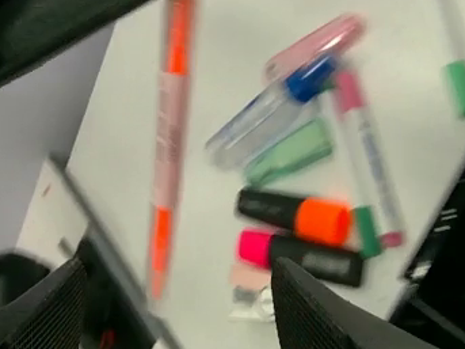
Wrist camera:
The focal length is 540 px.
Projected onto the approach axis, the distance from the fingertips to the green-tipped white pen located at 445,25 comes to 19.0 centimetres.
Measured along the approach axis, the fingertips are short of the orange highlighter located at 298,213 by 13.6 centimetres.
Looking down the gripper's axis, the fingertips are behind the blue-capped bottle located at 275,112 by 20.8 centimetres.
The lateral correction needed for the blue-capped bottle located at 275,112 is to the right.
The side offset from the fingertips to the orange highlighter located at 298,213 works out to 7.9 centimetres right.
